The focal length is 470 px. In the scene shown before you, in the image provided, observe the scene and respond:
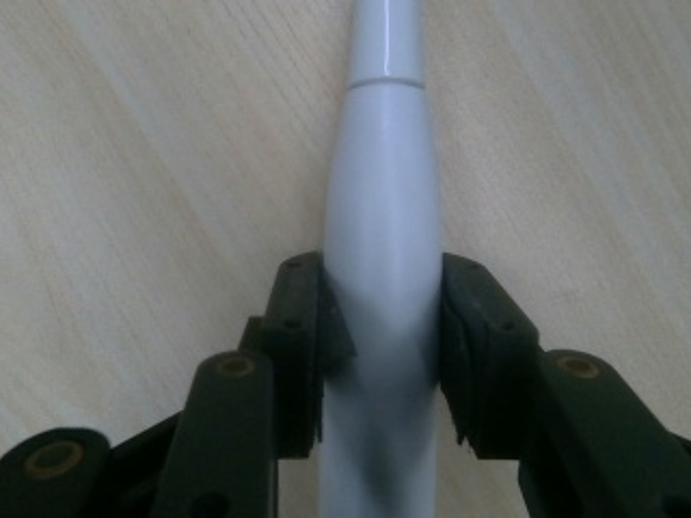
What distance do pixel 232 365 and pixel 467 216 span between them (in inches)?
2.69

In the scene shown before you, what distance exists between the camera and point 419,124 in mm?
86

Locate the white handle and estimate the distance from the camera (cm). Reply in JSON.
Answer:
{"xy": [381, 216], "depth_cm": 8.5}

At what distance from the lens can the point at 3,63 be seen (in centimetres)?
10.7

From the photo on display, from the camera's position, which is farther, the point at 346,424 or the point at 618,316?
the point at 618,316

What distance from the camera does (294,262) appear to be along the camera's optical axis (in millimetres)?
106

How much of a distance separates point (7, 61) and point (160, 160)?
0.138 feet

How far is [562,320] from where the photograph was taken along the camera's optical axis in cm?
11.6

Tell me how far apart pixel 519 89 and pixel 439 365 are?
0.067 m

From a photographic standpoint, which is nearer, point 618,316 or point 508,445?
point 508,445

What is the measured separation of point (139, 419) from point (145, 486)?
0.060 m

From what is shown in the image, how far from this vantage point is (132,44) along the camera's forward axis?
107 mm

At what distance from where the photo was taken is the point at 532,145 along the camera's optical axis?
112mm

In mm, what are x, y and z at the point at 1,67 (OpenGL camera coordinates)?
(-81, 45, -107)

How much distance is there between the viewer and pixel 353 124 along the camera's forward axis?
86mm

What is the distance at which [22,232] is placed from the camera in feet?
0.364

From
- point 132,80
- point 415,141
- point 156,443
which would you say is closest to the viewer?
point 156,443

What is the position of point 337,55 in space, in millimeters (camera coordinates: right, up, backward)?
(-2, 47, -108)
